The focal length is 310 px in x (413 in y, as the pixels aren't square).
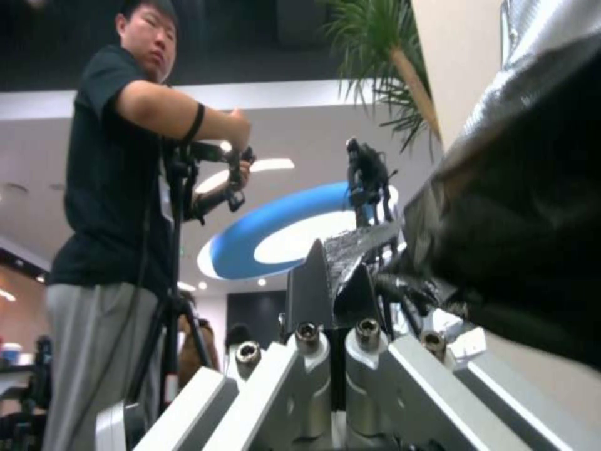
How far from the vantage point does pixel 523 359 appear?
51.9cm

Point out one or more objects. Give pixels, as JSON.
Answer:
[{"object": "bag", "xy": [519, 207]}]
